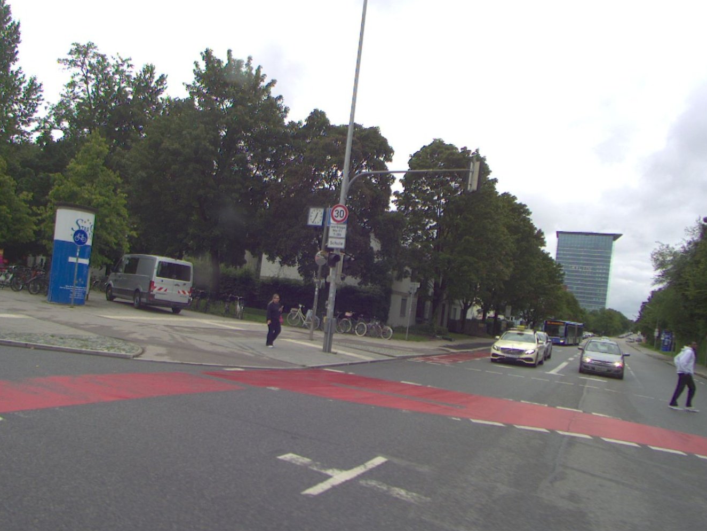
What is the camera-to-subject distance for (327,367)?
45.9ft

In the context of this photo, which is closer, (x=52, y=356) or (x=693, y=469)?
(x=693, y=469)

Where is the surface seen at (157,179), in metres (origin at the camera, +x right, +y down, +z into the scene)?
(-12.52, -5.29, 33.17)

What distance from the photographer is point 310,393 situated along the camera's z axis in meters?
8.93

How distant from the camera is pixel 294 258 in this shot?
121 feet

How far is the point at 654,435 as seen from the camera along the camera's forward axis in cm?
950

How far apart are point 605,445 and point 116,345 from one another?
9.79 metres

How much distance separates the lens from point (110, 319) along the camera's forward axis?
16715 millimetres

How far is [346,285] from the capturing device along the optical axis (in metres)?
37.2

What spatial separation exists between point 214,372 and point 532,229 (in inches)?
1890

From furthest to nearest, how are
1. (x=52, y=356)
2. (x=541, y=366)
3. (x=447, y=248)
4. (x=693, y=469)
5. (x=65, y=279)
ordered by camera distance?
(x=447, y=248) > (x=541, y=366) > (x=65, y=279) > (x=52, y=356) > (x=693, y=469)

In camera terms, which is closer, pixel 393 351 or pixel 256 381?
pixel 256 381

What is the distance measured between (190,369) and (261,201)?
21.8 meters

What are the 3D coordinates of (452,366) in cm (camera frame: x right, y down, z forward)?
(341, 336, 1835)

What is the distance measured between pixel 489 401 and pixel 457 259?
924 inches

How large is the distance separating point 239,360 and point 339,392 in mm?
3913

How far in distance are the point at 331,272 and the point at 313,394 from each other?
21.8 meters

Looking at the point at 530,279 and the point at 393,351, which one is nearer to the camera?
the point at 393,351

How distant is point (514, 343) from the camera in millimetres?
22755

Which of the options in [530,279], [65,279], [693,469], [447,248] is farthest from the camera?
[530,279]

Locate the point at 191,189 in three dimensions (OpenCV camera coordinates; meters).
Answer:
(-9.16, -4.08, 29.38)

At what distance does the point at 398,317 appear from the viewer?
42059 mm

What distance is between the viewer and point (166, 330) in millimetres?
15957
